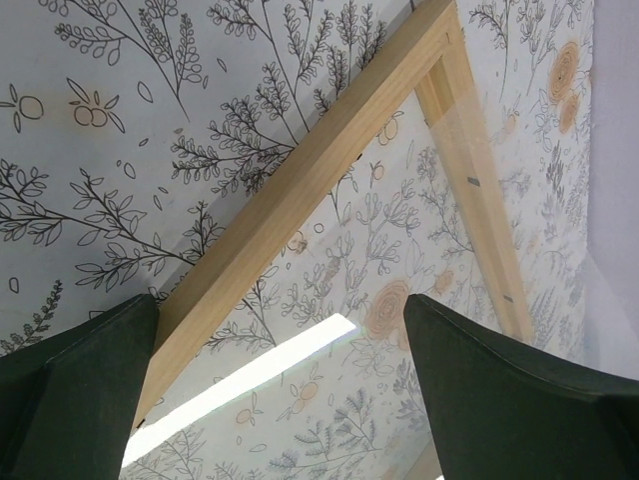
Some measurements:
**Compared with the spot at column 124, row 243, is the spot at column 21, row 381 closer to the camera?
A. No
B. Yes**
B. Yes

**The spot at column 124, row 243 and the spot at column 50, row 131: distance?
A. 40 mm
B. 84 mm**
A. 40 mm

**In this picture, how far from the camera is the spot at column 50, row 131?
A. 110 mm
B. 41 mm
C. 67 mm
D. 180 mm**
A. 110 mm

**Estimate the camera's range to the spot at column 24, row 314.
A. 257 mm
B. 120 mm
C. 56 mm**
B. 120 mm

